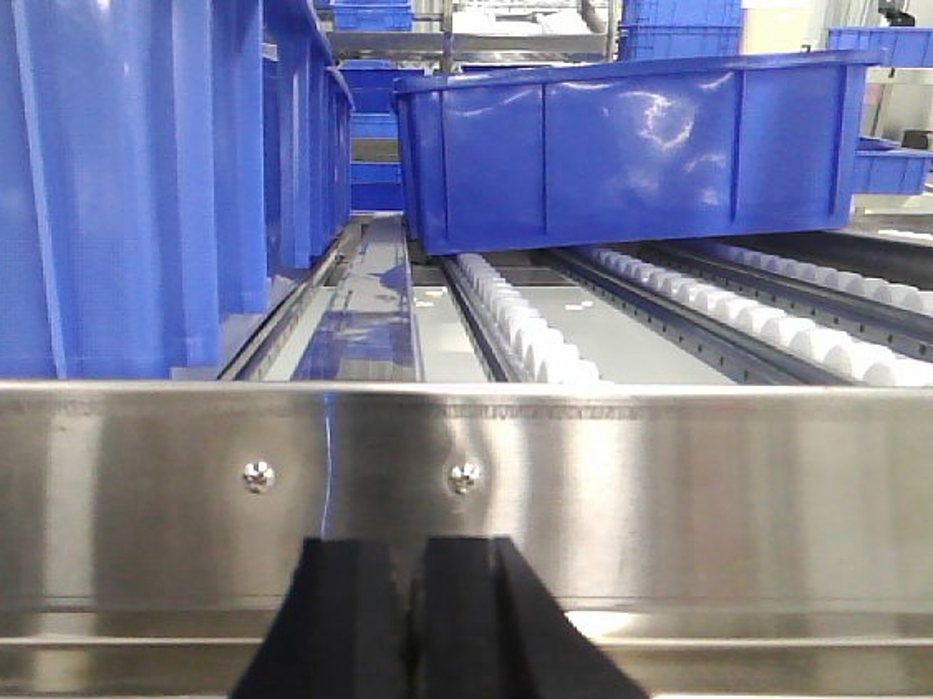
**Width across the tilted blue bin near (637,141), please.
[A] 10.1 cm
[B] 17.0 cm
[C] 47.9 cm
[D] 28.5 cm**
B

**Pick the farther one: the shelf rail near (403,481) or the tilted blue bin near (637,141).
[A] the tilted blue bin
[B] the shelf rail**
A

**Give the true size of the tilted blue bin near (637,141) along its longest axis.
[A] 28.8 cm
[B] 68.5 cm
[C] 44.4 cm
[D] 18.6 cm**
C

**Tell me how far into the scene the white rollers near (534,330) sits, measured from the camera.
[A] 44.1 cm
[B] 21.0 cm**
A

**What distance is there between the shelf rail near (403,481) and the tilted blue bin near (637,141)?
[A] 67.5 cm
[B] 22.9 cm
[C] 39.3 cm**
A

